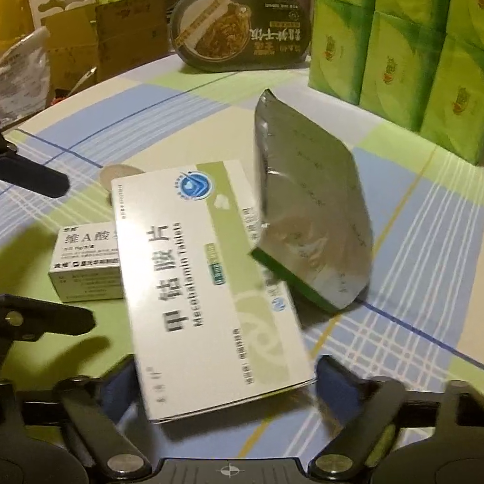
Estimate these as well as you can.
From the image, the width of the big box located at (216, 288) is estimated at 6 centimeters.
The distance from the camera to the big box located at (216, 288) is 15 centimeters.
